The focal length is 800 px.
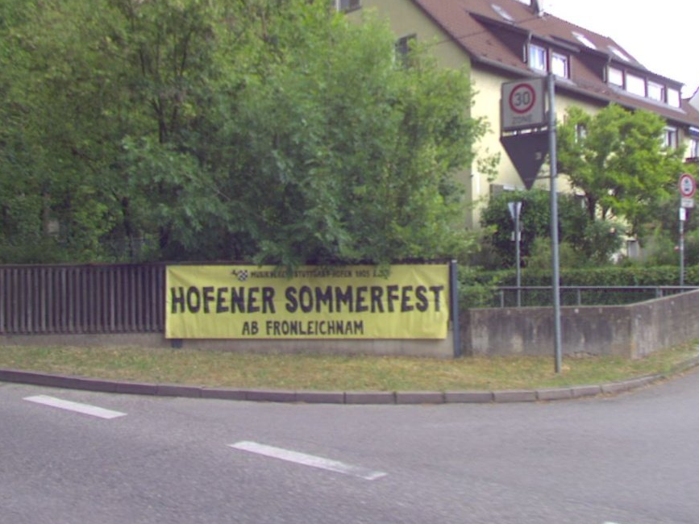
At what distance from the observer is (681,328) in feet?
46.0

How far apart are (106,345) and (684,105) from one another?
39.2m

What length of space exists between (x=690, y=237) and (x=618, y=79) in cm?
1500

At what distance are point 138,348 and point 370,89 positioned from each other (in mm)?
4843

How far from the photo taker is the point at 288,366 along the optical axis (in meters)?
9.69

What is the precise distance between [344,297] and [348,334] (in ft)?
1.67

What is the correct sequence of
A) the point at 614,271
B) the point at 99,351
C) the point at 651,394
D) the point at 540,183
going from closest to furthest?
the point at 651,394 → the point at 99,351 → the point at 614,271 → the point at 540,183

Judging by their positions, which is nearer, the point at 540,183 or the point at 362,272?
the point at 362,272

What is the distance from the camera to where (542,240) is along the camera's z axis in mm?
23624

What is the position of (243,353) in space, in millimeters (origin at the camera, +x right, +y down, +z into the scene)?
(-1504, 1247, 11282)

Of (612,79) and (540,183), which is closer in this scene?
(540,183)

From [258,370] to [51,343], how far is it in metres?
3.86

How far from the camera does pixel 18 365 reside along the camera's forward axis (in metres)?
9.32

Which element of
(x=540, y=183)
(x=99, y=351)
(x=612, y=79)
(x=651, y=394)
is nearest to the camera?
(x=651, y=394)

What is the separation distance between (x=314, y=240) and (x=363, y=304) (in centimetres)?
109

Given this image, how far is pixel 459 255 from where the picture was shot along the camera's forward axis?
36.6ft

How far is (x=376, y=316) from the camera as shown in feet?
36.7

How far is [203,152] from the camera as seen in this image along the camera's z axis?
39.1ft

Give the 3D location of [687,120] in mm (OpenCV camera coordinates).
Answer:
(16438, -6697, 39688)

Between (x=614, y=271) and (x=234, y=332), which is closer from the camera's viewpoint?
(x=234, y=332)

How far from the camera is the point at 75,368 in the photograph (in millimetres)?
9150

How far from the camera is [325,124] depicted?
12305mm

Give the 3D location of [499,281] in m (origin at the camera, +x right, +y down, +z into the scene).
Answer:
(2.11, 0.27, 11.46)
